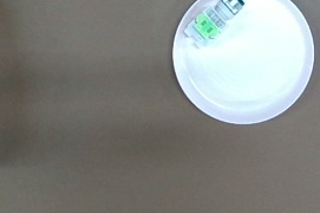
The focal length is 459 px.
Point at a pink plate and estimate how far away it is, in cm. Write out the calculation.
Pixel: (261, 72)
Edges: (172, 54), (313, 54)
Size in the image = 313 − 172 = 141 px
Physical size ≈ 18.5 cm
Distance = focal length × physical size / size in the image = 459 × 18.5 / 141 = 60.2 cm
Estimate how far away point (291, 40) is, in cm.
60.7
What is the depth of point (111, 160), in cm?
63.6
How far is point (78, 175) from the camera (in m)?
0.640
